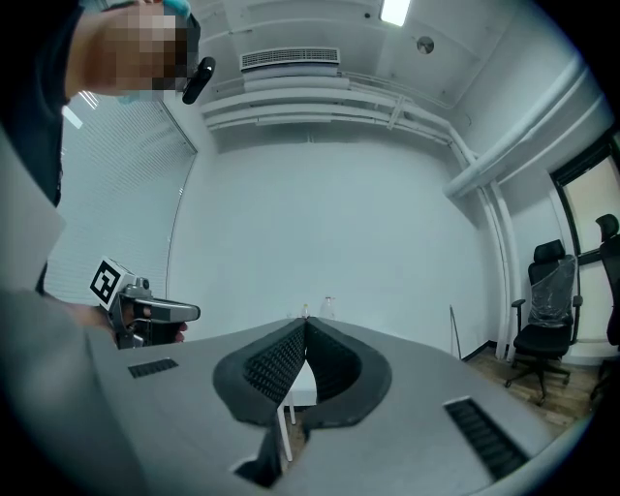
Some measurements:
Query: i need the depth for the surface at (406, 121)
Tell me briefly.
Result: Relative to the camera, the surface at (406, 121) sits at a depth of 47.1 in.
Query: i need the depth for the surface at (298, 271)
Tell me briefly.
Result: Relative to the camera, the surface at (298, 271) sits at a depth of 44.9 in.
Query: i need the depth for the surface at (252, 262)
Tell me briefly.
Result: Relative to the camera, the surface at (252, 262) sits at a depth of 45.3 in.
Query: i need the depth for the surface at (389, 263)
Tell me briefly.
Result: Relative to the camera, the surface at (389, 263) sits at a depth of 46.1 in.
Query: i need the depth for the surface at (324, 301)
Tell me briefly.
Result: Relative to the camera, the surface at (324, 301) sits at a depth of 42.7 in.
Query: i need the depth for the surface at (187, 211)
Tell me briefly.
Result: Relative to the camera, the surface at (187, 211) sits at a depth of 42.2 in.
